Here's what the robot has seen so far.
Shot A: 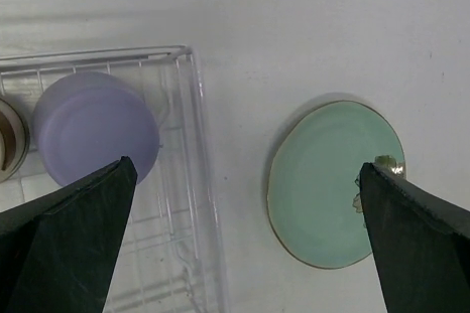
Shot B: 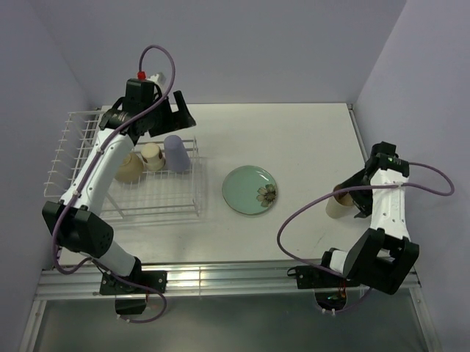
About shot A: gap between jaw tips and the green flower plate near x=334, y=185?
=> 348 mm
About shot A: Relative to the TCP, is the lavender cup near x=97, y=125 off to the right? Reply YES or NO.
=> NO
